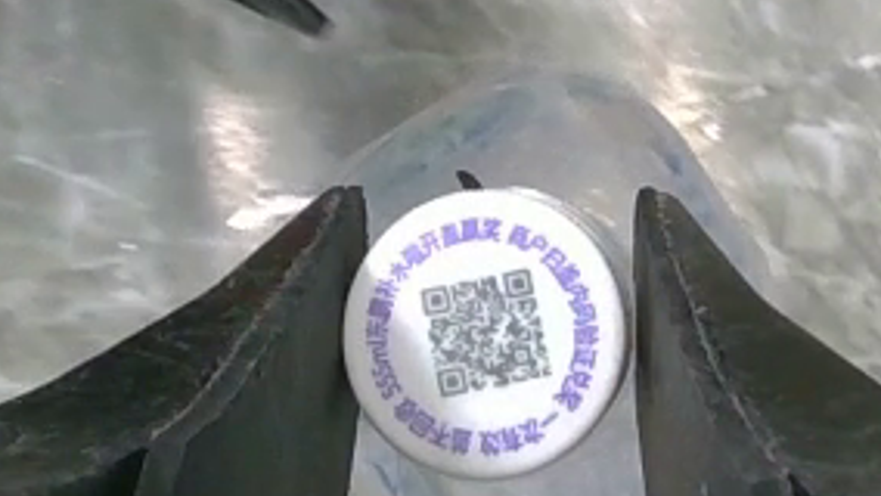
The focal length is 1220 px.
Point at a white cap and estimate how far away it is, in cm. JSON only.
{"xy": [488, 317], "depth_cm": 12.6}
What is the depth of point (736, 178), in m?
0.385
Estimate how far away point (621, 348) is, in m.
0.125
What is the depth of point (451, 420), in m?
0.125
